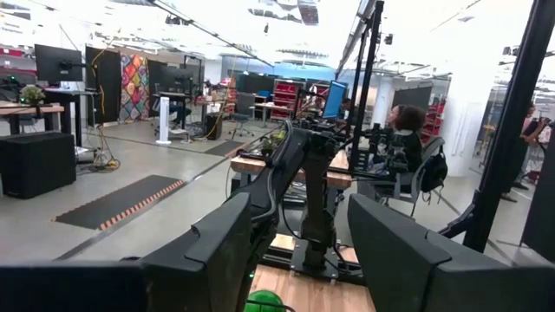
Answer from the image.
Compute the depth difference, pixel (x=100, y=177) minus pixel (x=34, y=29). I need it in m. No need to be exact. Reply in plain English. Estimated -0.9 m.
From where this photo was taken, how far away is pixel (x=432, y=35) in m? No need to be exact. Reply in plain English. Maybe 4.6 m.
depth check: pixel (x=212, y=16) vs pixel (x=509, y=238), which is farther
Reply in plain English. Farther: pixel (x=212, y=16)
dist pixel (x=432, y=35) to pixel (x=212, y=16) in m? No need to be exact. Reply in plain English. 3.9 m
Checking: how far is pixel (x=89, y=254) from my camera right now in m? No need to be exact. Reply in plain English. It's roughly 2.0 m from the lens.
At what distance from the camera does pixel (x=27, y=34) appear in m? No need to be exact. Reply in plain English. About 4.3 m.
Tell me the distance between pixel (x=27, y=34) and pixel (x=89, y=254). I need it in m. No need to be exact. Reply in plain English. Estimated: 4.2 m.
